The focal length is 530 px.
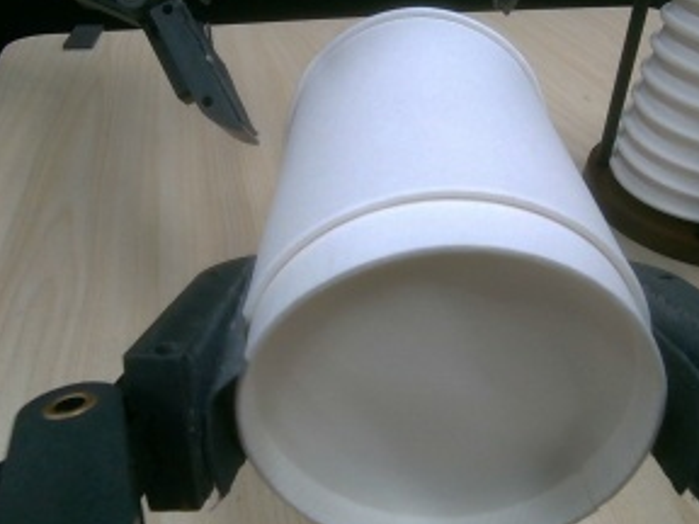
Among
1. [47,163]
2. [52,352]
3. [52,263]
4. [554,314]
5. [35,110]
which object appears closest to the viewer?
[554,314]

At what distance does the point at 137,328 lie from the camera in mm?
204

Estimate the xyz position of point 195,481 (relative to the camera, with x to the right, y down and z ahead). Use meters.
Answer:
(-0.019, 0.027, 0.066)

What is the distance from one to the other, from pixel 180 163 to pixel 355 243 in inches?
9.81

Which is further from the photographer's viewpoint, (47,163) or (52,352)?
(47,163)

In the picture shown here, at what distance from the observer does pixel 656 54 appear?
0.221 metres

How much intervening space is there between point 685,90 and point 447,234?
21.0 centimetres

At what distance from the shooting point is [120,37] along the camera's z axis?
1.365 ft

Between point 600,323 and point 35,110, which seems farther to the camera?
point 35,110

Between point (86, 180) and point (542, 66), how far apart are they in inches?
12.77

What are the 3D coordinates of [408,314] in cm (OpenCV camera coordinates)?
(0.7, 0.6, 6.1)

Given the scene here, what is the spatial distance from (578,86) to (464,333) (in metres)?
0.369

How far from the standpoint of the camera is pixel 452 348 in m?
0.063

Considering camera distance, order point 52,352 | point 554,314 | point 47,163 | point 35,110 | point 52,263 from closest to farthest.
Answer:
point 554,314 < point 52,352 < point 52,263 < point 47,163 < point 35,110

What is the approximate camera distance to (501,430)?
0.069 meters

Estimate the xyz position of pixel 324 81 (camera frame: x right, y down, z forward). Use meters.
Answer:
(-0.005, -0.037, 0.107)

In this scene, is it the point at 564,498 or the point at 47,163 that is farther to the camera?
the point at 47,163

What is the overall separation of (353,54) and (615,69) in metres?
0.370

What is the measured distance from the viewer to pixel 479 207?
0.196 feet

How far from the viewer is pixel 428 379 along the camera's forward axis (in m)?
0.066

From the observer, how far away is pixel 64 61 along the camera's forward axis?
381mm

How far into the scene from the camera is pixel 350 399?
68mm

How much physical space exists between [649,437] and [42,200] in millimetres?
275
